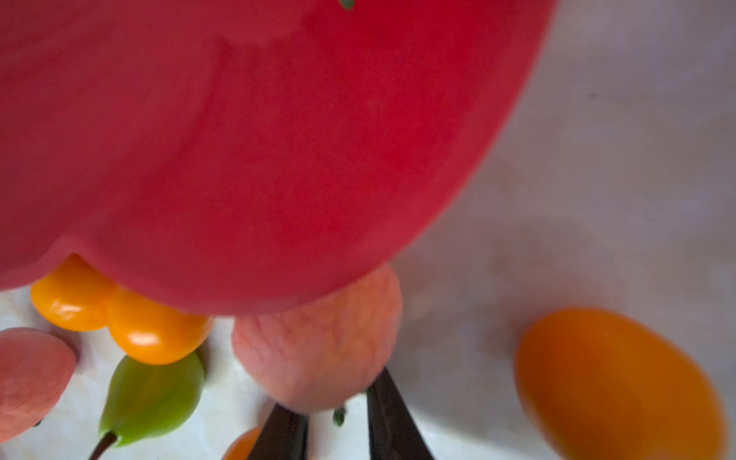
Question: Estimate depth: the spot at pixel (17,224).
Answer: approximately 6.4 cm

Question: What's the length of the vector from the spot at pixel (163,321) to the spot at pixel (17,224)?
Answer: approximately 4.2 cm

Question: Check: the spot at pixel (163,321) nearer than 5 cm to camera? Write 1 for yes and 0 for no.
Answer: 0

